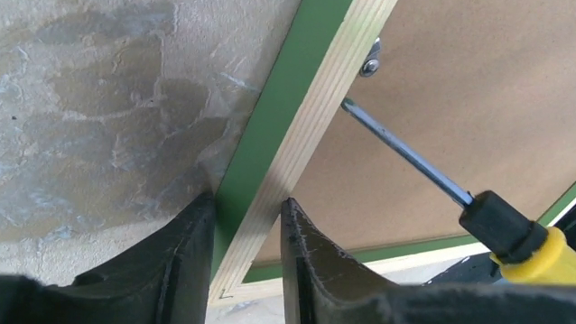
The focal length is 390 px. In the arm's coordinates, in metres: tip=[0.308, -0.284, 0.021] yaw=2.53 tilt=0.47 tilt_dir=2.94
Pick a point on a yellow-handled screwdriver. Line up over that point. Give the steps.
Yellow-handled screwdriver: at (532, 254)
Spot straight below the gripper: (247, 203)
Gap right in the image ≈ 0.051 m
Gap up in the image ≈ 0.026 m, ignoring height (the point only appears below the landing spot because of the viewpoint)
Image right, in the arm's axes = (cos(yaw), sin(yaw)) = (cos(2.53), sin(2.53)) = (-0.819, 0.574)
Image up, in the arm's axes = (-sin(yaw), cos(yaw)) = (-0.574, -0.819)
Move = gap right × image right + gap up × image up = 0.051 × (-0.819, 0.574) + 0.026 × (-0.574, -0.819) = (-0.057, 0.008) m
Target = tip + move = (0.308, -0.284) + (-0.057, 0.008) = (0.251, -0.276) m
Length of the move = √((-0.057)² + 0.008²) = 0.058 m
Lined up already (within 0.02 m)? 0.058 ≥ 0.02, so no
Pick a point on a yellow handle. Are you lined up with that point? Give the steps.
Yellow handle: at (556, 266)
Spot straight below the gripper: (247, 203)
Gap right in the image ≈ 0.053 m
Gap up in the image ≈ 0.027 m, ignoring height (the point only appears below the landing spot because of the viewpoint)
Image right, in the arm's axes = (cos(yaw), sin(yaw)) = (cos(2.53), sin(2.53)) = (-0.819, 0.574)
Image up, in the arm's axes = (-sin(yaw), cos(yaw)) = (-0.574, -0.819)
Move = gap right × image right + gap up × image up = 0.053 × (-0.819, 0.574) + 0.027 × (-0.574, -0.819) = (-0.059, 0.008) m
Target = tip + move = (0.308, -0.284) + (-0.059, 0.008) = (0.249, -0.276) m
Length of the move = √((-0.059)² + 0.008²) = 0.060 m
Lined up (within 0.02 m)? 0.060 ≥ 0.02, so no
